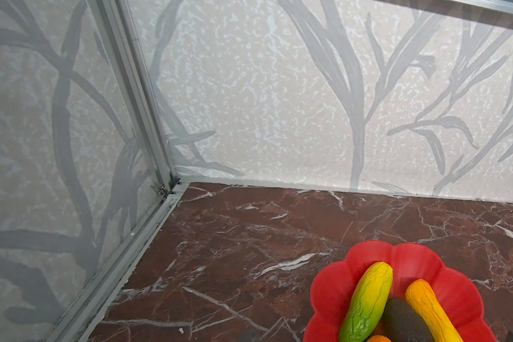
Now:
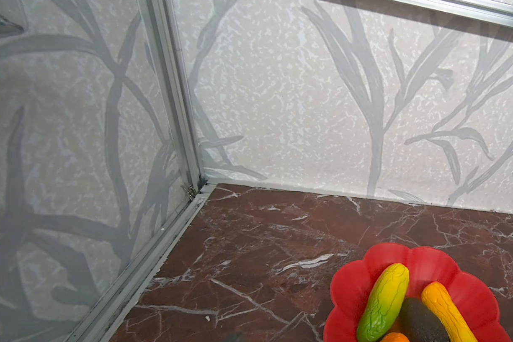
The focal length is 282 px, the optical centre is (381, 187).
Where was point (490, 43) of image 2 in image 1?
[473, 27]
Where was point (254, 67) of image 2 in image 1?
[221, 57]
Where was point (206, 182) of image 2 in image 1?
[179, 181]
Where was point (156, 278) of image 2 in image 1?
[124, 290]
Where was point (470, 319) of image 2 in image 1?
[454, 316]
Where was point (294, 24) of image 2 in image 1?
[262, 9]
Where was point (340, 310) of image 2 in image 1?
[320, 315]
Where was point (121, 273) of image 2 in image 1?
[87, 284]
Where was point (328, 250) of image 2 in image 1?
[310, 250]
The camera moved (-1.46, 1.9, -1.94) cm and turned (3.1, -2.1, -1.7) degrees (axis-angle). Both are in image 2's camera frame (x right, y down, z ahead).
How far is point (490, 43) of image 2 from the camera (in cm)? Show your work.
Same point in image 1: (473, 27)
Lens distortion: small, but non-square pixels can throw off triangulation
Depth ≈ 53.2 cm
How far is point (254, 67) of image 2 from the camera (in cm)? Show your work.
Same point in image 1: (221, 57)
Lens distortion: small, but non-square pixels can throw off triangulation
Depth ≈ 52.6 cm
